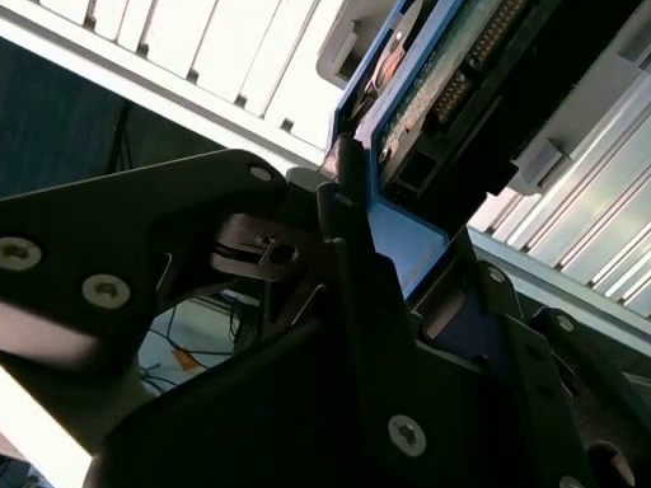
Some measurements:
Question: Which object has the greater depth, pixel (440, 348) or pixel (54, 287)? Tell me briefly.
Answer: Pixel (440, 348) is the farther one.

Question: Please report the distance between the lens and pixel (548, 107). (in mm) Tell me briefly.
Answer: That's 119 mm.

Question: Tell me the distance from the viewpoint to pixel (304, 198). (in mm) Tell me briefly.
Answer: Its depth is about 119 mm.

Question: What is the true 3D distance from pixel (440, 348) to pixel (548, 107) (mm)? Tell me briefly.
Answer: Estimated: 65 mm.

